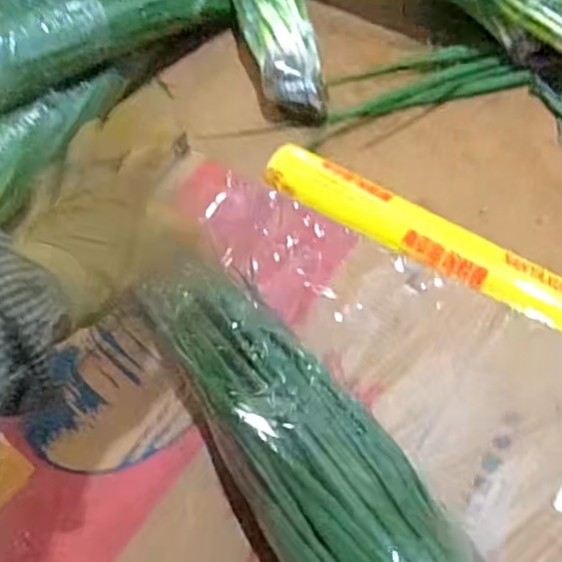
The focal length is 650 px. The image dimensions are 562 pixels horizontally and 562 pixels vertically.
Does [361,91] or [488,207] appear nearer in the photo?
[488,207]

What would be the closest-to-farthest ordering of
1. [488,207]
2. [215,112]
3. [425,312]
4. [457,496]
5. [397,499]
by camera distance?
[397,499] → [457,496] → [425,312] → [488,207] → [215,112]

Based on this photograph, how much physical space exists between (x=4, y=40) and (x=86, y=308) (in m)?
0.567

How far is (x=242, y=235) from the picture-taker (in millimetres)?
607

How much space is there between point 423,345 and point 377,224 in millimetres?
216

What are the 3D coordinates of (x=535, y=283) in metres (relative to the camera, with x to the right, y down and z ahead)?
(0.259, 0.002, 0.660)

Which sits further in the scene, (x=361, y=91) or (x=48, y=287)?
(x=361, y=91)

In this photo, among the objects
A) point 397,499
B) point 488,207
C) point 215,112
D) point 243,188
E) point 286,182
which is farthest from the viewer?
point 215,112

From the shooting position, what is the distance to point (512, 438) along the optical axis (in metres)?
0.503

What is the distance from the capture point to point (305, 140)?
896 mm

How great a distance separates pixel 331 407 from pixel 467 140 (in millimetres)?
589

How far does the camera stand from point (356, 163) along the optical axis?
87.5 cm

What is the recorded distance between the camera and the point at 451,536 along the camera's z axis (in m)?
0.407

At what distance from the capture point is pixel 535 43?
3.048 ft

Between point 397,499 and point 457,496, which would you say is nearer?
point 397,499

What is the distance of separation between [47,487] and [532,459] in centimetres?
36.4

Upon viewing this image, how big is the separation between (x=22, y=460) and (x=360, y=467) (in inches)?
10.03

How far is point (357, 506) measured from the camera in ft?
1.268

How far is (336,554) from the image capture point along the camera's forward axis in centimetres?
38.0

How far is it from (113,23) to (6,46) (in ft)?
0.487

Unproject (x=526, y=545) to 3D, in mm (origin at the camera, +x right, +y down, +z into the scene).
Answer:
(172, 185, 457)

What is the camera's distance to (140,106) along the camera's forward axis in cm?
92.5

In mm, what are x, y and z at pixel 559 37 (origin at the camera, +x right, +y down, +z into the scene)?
(386, -338, 897)
